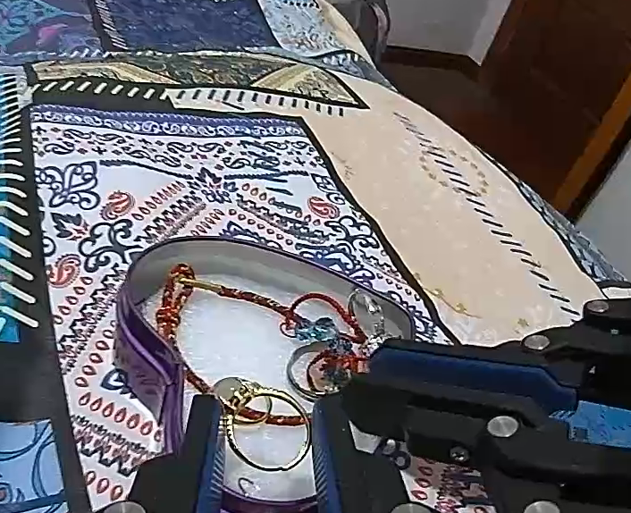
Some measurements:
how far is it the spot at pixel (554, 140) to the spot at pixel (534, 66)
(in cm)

31.1

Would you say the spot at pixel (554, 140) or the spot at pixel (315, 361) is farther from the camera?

spot at pixel (554, 140)

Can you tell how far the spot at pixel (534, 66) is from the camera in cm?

191.9

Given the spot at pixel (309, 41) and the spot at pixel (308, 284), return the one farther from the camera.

spot at pixel (309, 41)

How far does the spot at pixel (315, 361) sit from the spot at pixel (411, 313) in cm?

7.9

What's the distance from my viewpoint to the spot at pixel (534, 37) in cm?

190.1

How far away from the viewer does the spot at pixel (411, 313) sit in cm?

24.4

